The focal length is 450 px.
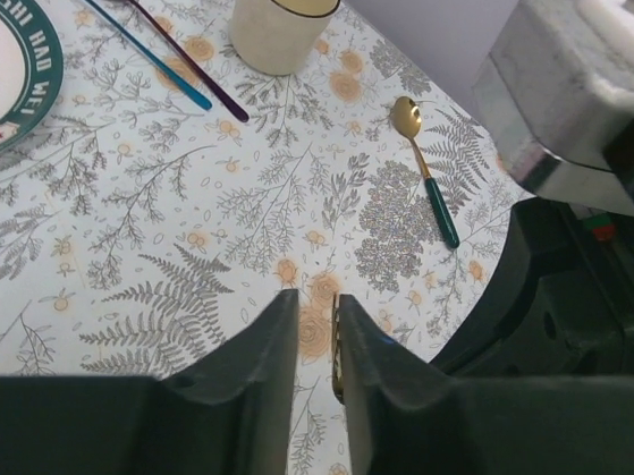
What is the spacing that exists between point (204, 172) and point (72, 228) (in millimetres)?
115

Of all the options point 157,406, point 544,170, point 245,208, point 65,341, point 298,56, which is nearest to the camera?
point 157,406

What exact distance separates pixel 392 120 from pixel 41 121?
34.6 cm

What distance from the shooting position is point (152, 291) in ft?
1.10

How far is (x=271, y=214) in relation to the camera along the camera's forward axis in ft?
1.32

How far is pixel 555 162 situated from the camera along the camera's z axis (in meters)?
0.08

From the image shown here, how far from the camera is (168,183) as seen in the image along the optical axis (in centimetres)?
37.4

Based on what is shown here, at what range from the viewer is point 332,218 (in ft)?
1.41

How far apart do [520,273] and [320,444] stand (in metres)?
0.27

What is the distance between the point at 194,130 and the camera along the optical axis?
1.316ft

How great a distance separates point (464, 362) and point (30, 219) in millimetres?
310

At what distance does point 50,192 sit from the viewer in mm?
332

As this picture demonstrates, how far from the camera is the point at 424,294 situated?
442 mm

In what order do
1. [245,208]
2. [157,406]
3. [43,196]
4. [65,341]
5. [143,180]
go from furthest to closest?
[245,208]
[143,180]
[43,196]
[65,341]
[157,406]

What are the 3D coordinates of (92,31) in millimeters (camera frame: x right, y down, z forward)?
(-198, -182, 394)

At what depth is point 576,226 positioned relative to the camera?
0.392 feet

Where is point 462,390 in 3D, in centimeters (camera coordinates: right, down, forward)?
(1.1, 1.2, 3.3)

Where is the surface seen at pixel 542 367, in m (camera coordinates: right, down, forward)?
(0.064, 0.037, 0.124)

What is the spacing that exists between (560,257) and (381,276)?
308 mm

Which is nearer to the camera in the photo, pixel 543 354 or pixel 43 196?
pixel 543 354

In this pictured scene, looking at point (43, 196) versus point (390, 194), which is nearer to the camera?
point (43, 196)

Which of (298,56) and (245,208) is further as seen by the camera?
(298,56)
